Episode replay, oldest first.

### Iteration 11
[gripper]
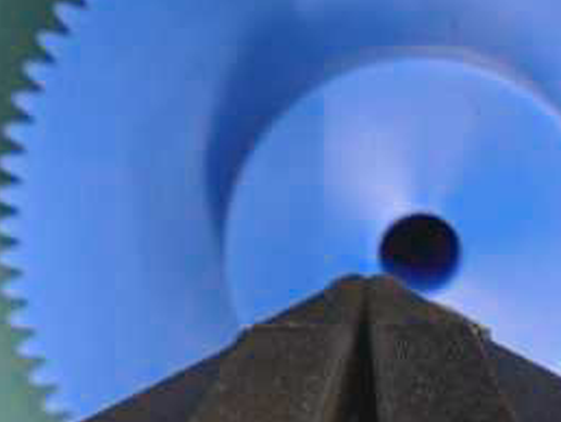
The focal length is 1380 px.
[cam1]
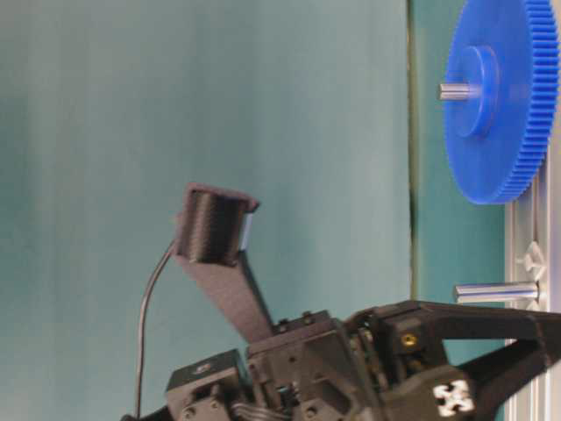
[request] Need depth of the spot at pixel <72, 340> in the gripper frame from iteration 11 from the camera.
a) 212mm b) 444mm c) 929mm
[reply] a
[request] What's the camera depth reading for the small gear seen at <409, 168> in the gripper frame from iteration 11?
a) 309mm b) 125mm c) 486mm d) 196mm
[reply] d

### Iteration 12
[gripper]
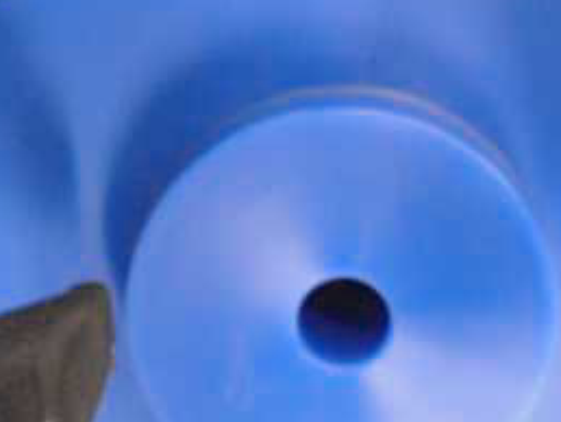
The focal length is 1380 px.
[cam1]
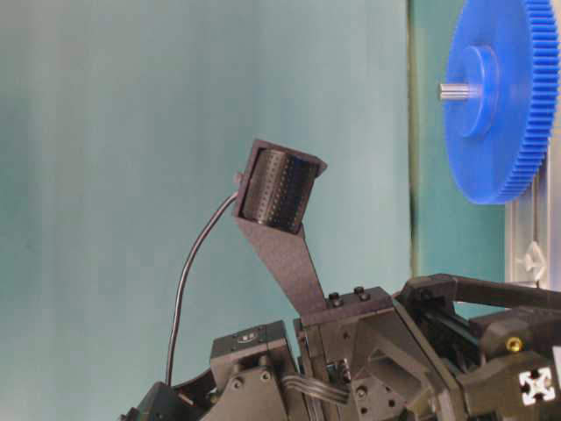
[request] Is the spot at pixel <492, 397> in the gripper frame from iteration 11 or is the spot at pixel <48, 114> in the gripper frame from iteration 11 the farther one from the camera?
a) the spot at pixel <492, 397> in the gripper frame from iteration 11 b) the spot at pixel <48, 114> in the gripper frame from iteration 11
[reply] b
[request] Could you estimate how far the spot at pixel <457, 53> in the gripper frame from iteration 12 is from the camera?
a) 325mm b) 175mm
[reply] b
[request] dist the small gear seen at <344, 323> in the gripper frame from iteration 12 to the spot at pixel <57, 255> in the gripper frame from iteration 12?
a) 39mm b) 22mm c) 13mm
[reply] a
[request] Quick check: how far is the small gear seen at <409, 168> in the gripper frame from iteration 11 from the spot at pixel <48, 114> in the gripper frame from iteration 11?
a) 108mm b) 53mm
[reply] b
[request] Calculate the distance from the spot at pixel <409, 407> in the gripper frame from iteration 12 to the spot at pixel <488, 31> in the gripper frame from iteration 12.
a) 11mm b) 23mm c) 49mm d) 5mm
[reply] c
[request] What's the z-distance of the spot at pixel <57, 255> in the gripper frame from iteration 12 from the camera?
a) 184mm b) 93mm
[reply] a
